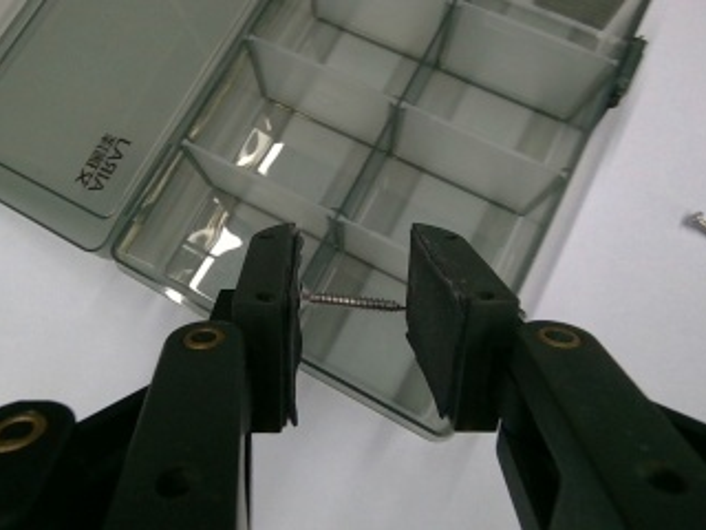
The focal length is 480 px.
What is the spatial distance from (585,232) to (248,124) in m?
0.15

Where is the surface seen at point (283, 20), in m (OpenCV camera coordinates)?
(-0.033, -0.116, 0.225)

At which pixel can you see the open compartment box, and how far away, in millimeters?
(426, 142), 187 millimeters

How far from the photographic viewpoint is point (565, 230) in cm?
20.4

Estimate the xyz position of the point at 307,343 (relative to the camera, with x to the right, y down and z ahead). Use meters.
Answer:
(-0.019, 0.032, 0.193)

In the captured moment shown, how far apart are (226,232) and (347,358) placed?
74 mm

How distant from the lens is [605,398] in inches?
2.50

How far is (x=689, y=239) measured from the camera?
204 millimetres

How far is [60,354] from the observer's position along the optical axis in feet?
0.63

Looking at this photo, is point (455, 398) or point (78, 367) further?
point (78, 367)

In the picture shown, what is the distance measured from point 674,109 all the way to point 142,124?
235 millimetres

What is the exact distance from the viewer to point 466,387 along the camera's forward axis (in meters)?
0.08

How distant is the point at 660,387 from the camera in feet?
0.62

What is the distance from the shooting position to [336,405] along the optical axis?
188mm

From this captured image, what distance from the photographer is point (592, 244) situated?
0.666 ft

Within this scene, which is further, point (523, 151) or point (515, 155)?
point (523, 151)

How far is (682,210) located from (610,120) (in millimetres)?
49

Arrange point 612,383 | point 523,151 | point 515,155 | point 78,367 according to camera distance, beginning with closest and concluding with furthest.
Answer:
1. point 612,383
2. point 515,155
3. point 78,367
4. point 523,151

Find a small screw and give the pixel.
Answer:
(354,301)
